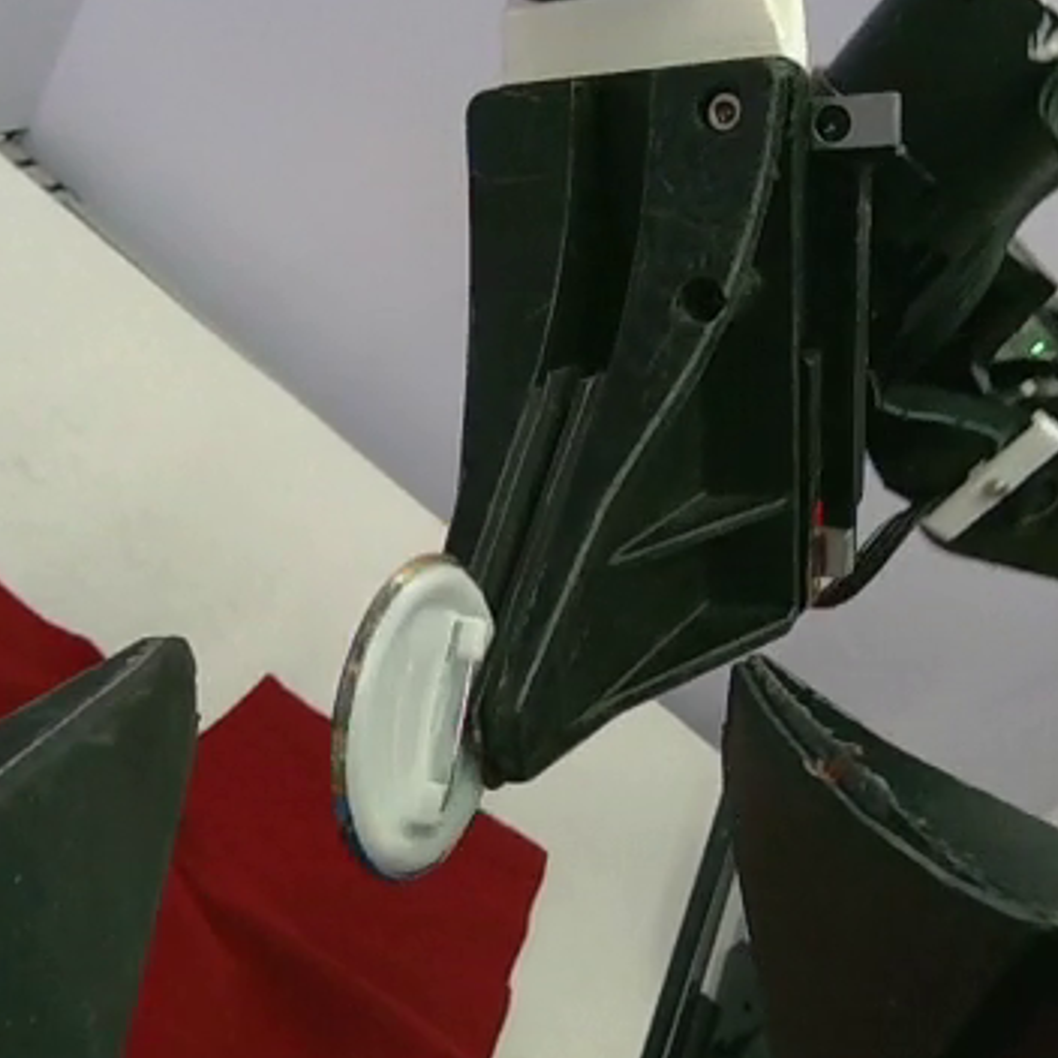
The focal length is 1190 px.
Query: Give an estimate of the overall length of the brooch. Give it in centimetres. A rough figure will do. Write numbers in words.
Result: Four centimetres
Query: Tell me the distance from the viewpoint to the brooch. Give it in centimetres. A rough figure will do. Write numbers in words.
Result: Fifteen centimetres
